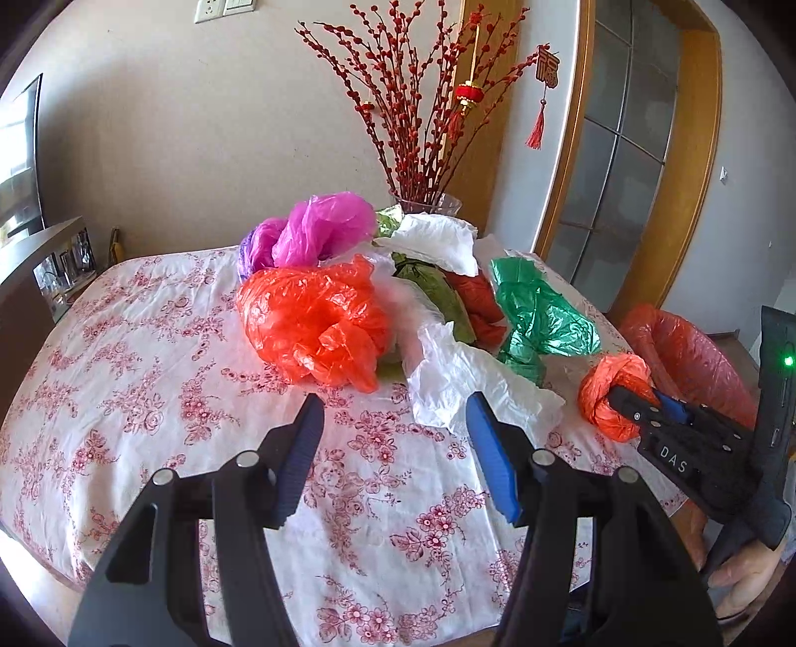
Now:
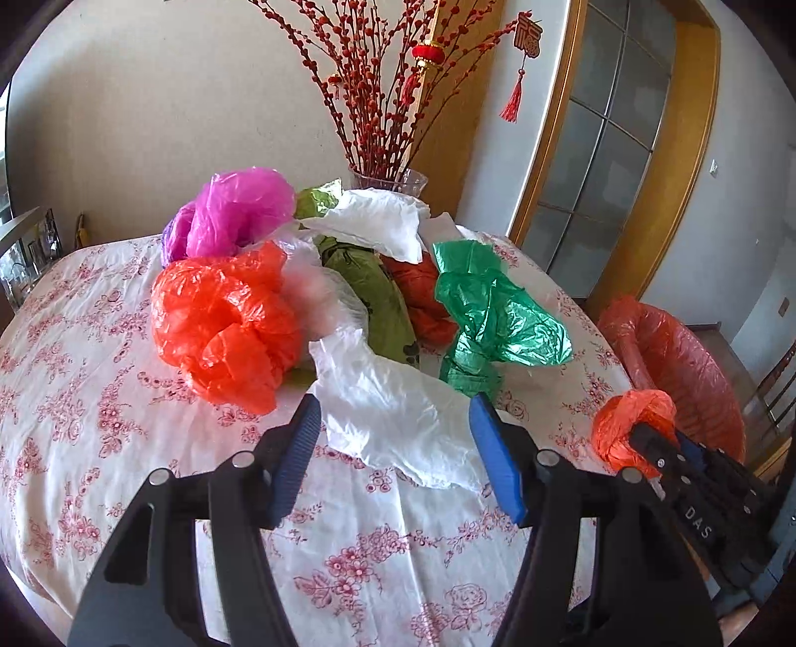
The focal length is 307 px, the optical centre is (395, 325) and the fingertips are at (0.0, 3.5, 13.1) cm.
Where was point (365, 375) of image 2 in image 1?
[458, 355]
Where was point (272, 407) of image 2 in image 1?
[376, 388]
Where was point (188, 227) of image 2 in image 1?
[272, 241]
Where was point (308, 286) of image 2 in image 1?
[393, 293]
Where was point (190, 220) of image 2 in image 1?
[274, 234]
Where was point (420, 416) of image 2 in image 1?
[495, 388]
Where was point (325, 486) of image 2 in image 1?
[413, 455]
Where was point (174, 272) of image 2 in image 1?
[271, 278]
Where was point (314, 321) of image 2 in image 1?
[400, 320]
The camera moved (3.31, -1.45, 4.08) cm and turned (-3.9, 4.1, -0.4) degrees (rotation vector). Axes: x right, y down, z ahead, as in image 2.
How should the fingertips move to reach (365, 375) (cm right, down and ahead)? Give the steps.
Same point in image 1: (458, 355)
Lens distortion: small
Without the rotation = (458, 355) rotated by (3.9, -4.1, 0.4) degrees = (435, 334)
Parallax in x = 435 - 365 = 70 px
Pixels from centre = 435 - 395 = 40 px
Depth = (focal length * move right - pixels from centre * move ahead) / parallax = (307 * 3.31 - 40 * 4.08) / 70 = (1016.17 - 163.2) / 70 = 852.97 / 70 = 12.2 cm
Right of the camera = (x - centre x) * depth / focal length = (365 - 395) * 12.2 / 307 = -1.2 cm
Down from the camera = (y - centre y) * depth / focal length = (375 - 325) * 12.2 / 307 = 2.0 cm
Offset = (right, down, depth) - fingertips = (-1.2, 2.0, 12.2) - (0.0, 3.5, 13.1) = (-1.2, -1.5, -0.9) cm
If I closed now, would that point be between the fingertips? maybe
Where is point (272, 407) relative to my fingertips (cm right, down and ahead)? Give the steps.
Same point in image 1: (376, 388)
Lens distortion: too large to triangulate
Estimated depth: about 13.1 cm
Right of the camera: about -5.7 cm
Down from the camera: about 3.8 cm
Offset = (right, down, depth) - fingertips = (-5.7, 3.8, 13.1) - (0.0, 3.5, 13.1) = (-5.7, 0.3, 0.0) cm
If I closed now, would that point be between the fingertips? no
